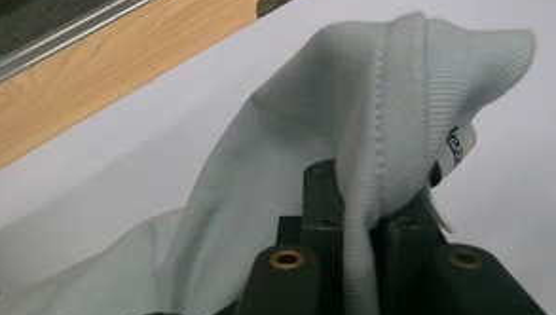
Operator: Locate the cloth and estimate the distance from the camera (mm). Format: JSON
Robot: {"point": [418, 105], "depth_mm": 81}
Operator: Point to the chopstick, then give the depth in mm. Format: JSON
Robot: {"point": null, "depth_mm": null}
Operator: I want to know how far the spot at pixel 384,298 is from the camera. Use mm. Format: JSON
Robot: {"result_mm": 81}
Operator: Is the spot at pixel 427,217 set back farther from the camera than the spot at pixel 450,19? Format: JSON
Robot: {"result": false}
